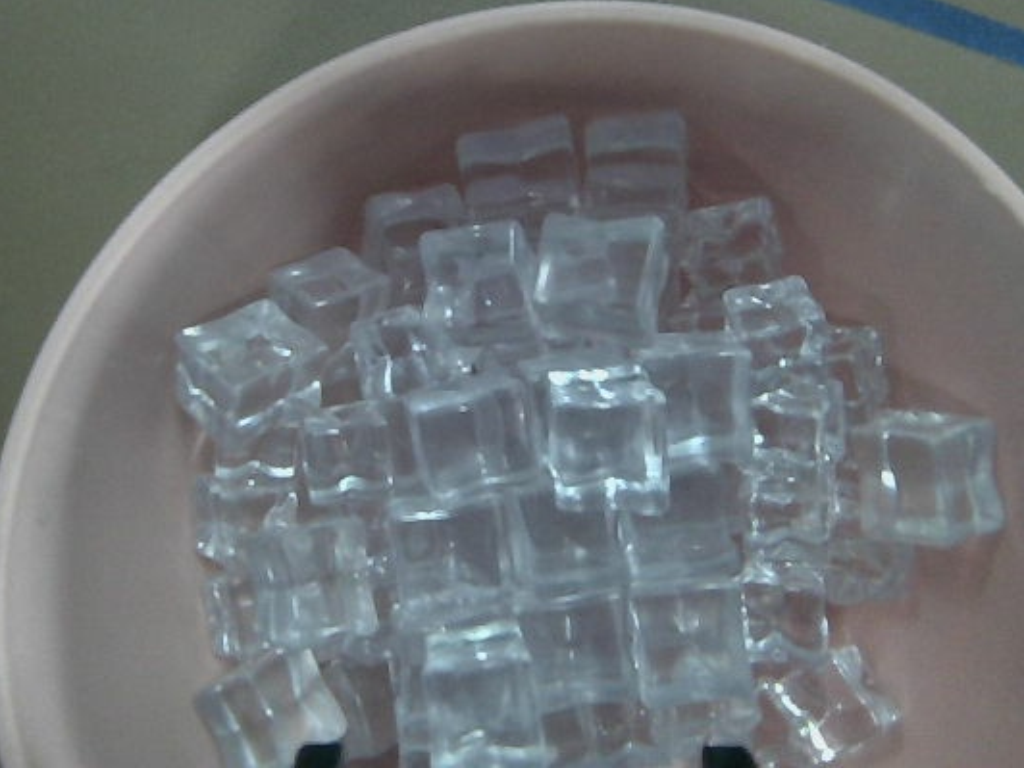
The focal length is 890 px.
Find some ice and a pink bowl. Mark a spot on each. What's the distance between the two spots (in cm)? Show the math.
Ice: at (924, 460), depth ≈ 18.9 cm
Pink bowl: at (911, 233), depth ≈ 17.4 cm
Offset in the image plane ≈ 4.8 cm
Depth offset = 18.9 − 17.4 = 1.5 cm
Straight-line distance = √(offset in the image plane² + depth offset²) = √(4.8² + 1.5²) = 5.0 cm
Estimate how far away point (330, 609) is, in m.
0.194
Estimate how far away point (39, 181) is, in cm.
23.8
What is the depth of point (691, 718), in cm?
19.5
